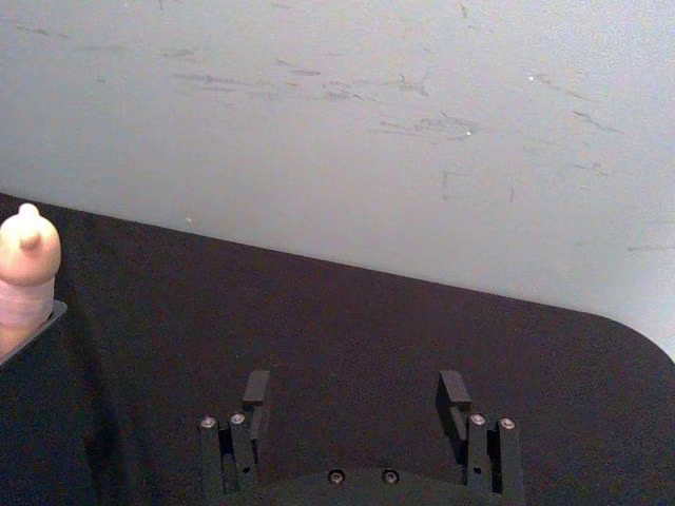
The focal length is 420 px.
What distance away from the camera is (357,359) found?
32.2cm

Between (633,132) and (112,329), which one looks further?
(633,132)

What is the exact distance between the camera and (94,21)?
364 mm

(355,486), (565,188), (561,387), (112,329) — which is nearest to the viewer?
(355,486)

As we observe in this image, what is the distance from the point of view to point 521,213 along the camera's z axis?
1.275 feet

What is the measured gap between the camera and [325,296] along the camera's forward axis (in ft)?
1.24

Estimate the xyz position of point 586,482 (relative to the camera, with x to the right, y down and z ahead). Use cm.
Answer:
(16.3, 14.9, 26.7)

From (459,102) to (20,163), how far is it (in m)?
0.46

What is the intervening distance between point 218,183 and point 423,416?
0.950 feet

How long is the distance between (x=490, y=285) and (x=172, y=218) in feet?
1.14

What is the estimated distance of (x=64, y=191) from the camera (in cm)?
45.3

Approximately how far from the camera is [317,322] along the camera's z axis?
0.35 m

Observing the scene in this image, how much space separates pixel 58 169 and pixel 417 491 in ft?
1.61

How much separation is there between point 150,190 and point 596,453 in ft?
1.49

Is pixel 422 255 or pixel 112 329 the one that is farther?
pixel 422 255

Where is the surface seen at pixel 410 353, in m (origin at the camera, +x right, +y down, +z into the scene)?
(0.061, 0.081, 0.335)

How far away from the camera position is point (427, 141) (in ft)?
1.21

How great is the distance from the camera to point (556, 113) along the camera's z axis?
34.3cm

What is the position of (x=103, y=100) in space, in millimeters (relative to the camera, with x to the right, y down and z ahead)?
(-223, -147, 397)

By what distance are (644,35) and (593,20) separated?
1.57 inches

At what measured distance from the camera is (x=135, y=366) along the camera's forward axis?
0.937 feet

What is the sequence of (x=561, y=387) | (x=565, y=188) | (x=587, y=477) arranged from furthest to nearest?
(x=565, y=188), (x=561, y=387), (x=587, y=477)

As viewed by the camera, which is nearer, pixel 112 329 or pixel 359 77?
pixel 112 329
